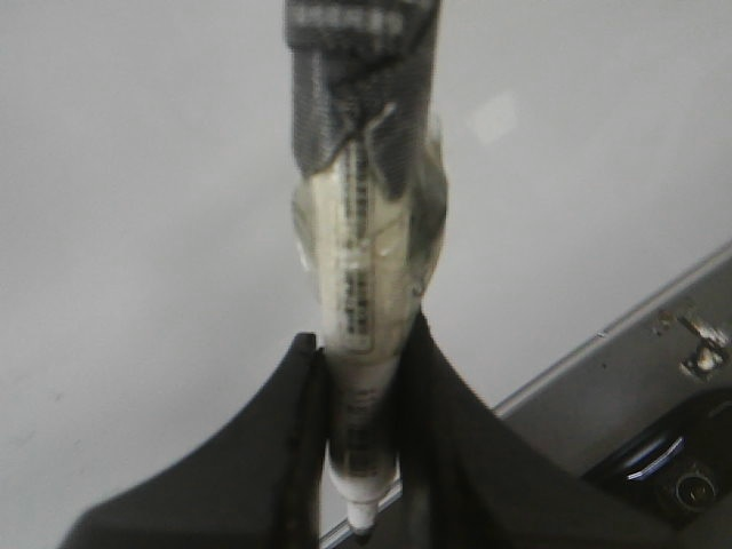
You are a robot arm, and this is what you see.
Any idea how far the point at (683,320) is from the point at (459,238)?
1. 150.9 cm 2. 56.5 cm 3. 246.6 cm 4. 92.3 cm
4. 92.3 cm
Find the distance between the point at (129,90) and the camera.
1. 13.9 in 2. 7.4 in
2. 7.4 in
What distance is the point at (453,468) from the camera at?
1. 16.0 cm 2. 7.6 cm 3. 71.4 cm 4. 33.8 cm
2. 7.6 cm
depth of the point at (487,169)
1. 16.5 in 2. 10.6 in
2. 10.6 in
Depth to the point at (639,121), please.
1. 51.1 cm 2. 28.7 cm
2. 28.7 cm
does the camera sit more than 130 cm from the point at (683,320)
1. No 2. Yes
1. No
